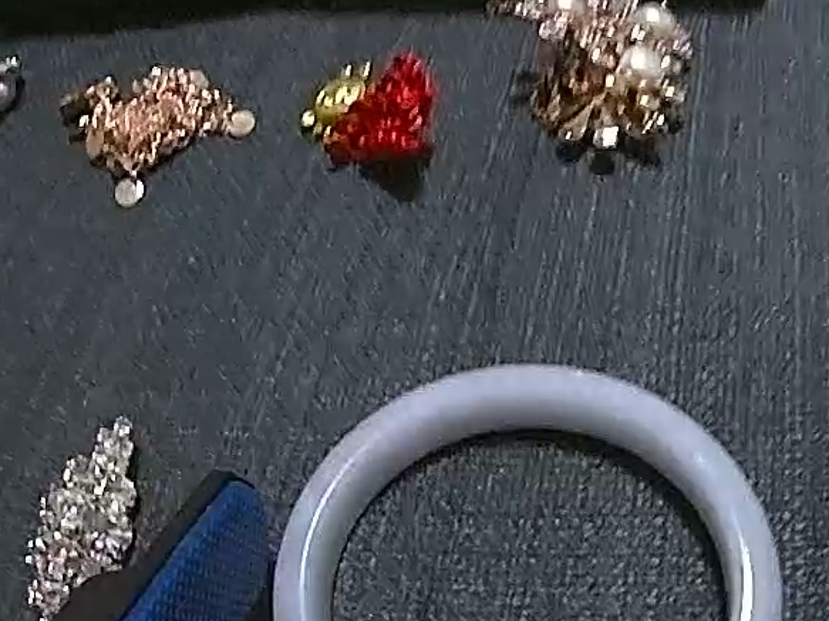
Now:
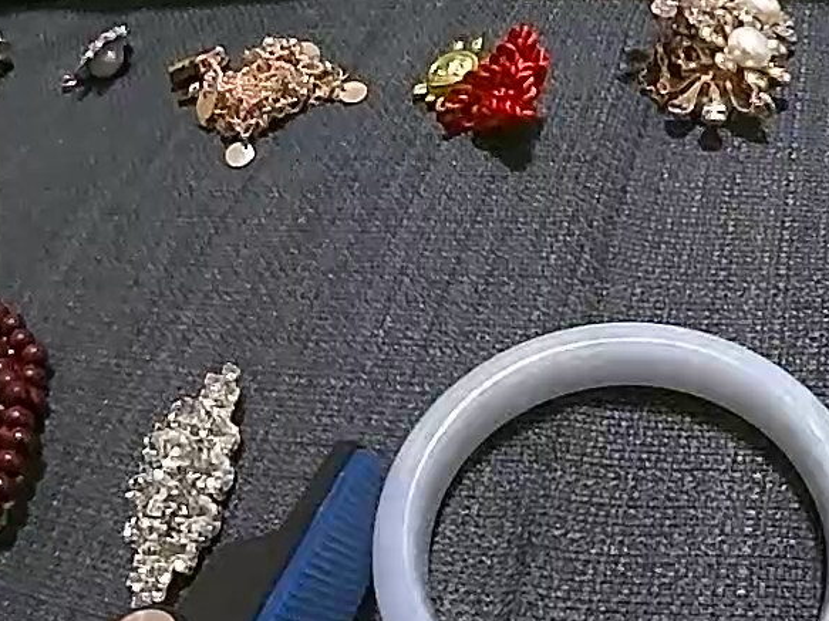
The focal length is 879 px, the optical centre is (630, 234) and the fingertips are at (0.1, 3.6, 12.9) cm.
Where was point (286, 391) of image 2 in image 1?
[180, 443]
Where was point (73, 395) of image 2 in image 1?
out of view
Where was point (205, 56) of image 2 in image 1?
[94, 88]
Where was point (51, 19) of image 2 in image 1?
out of view
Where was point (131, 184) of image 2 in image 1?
[25, 225]
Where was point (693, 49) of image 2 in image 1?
[584, 70]
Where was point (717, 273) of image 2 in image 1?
[610, 306]
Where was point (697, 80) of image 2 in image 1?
[588, 103]
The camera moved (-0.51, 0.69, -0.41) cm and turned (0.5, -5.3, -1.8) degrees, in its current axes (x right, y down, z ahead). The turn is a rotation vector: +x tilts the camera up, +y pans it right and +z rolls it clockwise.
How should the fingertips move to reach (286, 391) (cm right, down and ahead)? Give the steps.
Match in image 1: (180, 443)
Lens distortion: too large to triangulate
Estimated depth ~ 13.8 cm
Right of the camera ~ -5.8 cm
Down from the camera ~ 2.6 cm
Offset = (right, down, depth) - fingertips = (-5.8, 2.6, 13.8) - (0.1, 3.6, 12.9) = (-5.9, -1.0, 0.9) cm
Between the fingers? no
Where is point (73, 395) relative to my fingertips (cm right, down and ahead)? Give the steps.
Match in image 1: out of view, so can't triangulate
Estimated depth ~ 13.7 cm
Right of the camera ~ -10.3 cm
Down from the camera ~ 3.0 cm
Offset = (right, down, depth) - fingertips = (-10.3, 3.0, 13.7) - (0.1, 3.6, 12.9) = (-10.4, -0.6, 0.8) cm
Between the fingers? no
